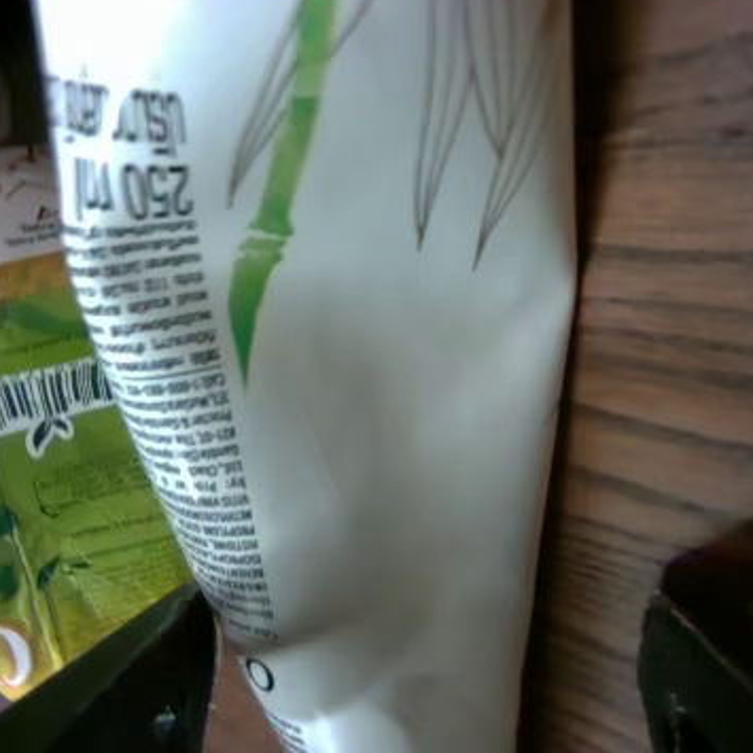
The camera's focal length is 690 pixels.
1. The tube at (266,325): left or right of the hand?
Left, as far as I can tell.
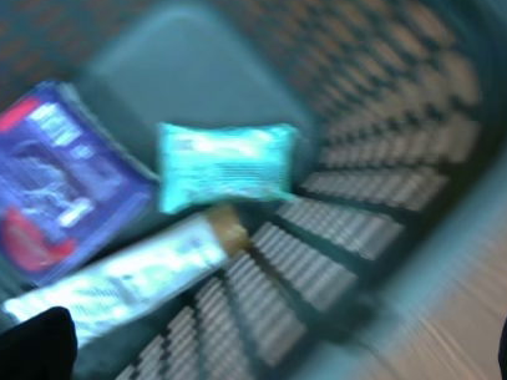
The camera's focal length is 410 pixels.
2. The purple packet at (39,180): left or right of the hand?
Left, as far as I can tell.
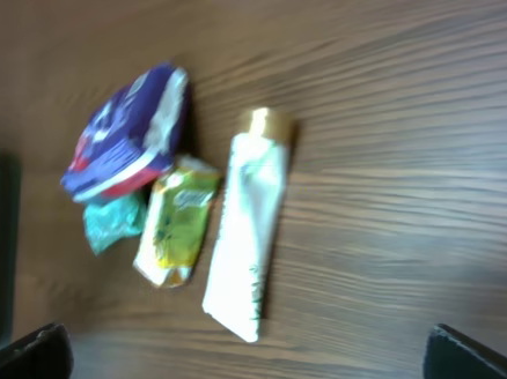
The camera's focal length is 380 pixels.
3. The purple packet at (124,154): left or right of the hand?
Left, as far as I can tell.
